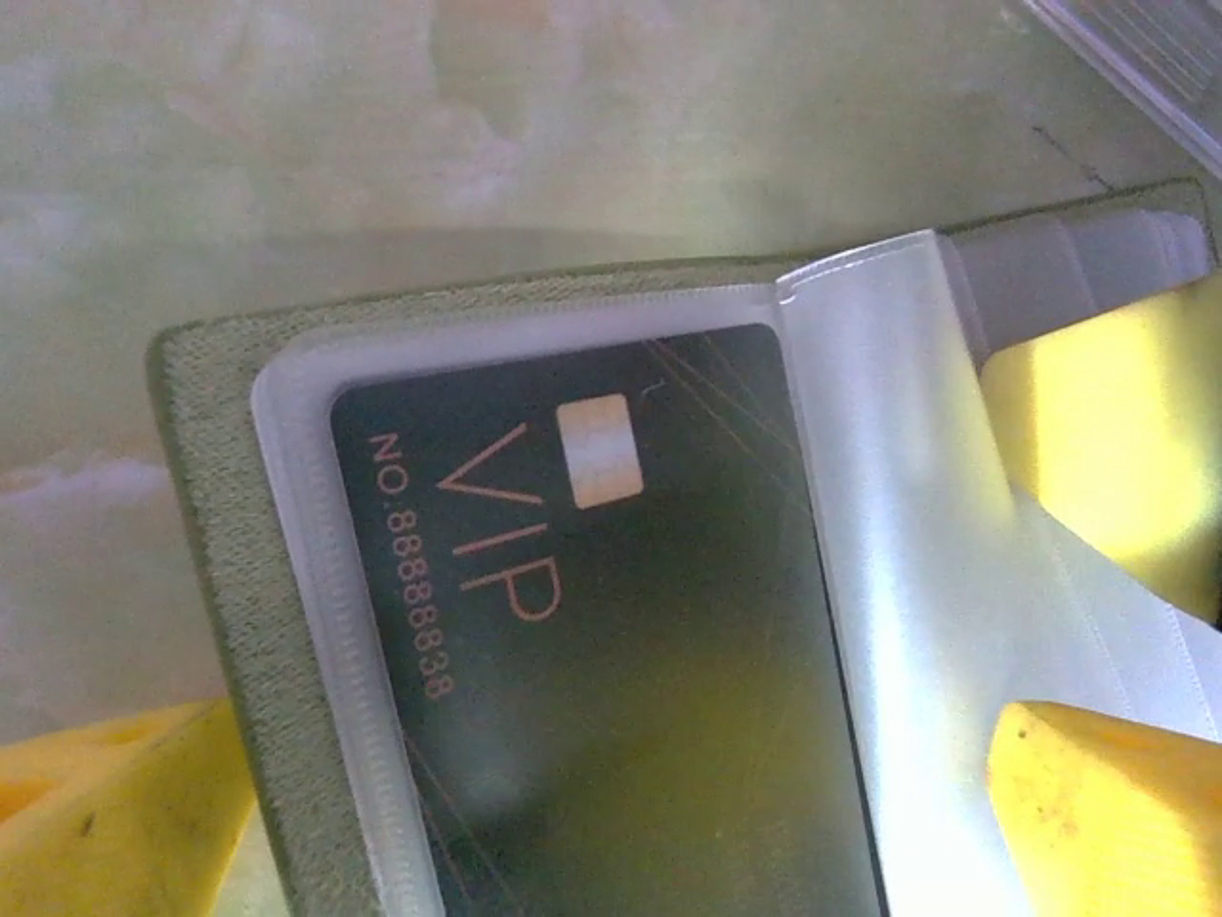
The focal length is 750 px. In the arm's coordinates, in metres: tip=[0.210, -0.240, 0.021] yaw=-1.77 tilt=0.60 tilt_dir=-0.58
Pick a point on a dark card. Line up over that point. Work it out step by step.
Dark card: at (583, 524)
Where the gripper would land: (619, 692)
Error right in the image: about -0.007 m
Error up in the image: about 0.022 m
Image right, in the arm's axes = (cos(yaw), sin(yaw)) = (cos(-1.77), sin(-1.77)) = (-0.198, -0.980)
Image up, in the arm's axes = (-sin(yaw), cos(yaw)) = (0.980, -0.198)
Move = error right * image right + error up * image up = -0.007 * (-0.198, -0.980) + 0.022 * (0.980, -0.198) = (0.023, 0.003) m
New position = tip + move = (0.210, -0.240) + (0.023, 0.003) = (0.233, -0.237) m
Distance to move = sqrt(0.023^2 + 0.003^2) = 0.023 m
Lined up before moving (within 0.02 m)? 0.023 >= 0.02, so no
